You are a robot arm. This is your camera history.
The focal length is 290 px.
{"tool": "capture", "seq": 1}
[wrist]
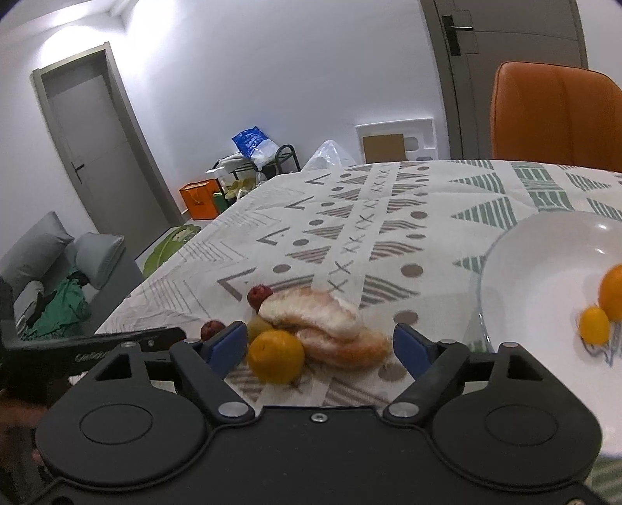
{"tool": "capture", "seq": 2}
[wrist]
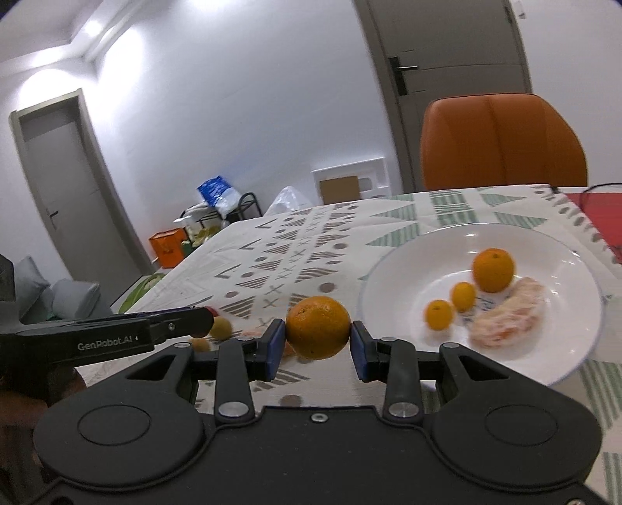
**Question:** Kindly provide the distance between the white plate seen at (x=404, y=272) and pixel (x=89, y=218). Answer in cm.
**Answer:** 281.6 centimeters.

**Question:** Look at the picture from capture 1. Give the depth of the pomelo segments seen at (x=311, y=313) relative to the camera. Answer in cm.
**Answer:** 20.3 centimeters.

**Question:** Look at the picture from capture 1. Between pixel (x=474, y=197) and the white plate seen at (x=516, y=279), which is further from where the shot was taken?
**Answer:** Pixel (x=474, y=197).

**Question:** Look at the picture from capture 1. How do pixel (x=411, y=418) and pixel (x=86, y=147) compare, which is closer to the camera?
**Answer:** Pixel (x=411, y=418).

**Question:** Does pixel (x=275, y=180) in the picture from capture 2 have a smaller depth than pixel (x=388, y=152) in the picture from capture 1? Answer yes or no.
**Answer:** No.

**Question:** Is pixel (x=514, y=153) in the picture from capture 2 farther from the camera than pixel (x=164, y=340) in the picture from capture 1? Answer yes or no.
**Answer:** Yes.

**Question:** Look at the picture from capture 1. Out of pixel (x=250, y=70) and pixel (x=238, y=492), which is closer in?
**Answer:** Pixel (x=238, y=492).

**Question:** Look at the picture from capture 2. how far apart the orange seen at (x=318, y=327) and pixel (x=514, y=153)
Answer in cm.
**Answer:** 74.7 centimeters.

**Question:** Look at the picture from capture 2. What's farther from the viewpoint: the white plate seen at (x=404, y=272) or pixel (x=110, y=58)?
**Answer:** Pixel (x=110, y=58).

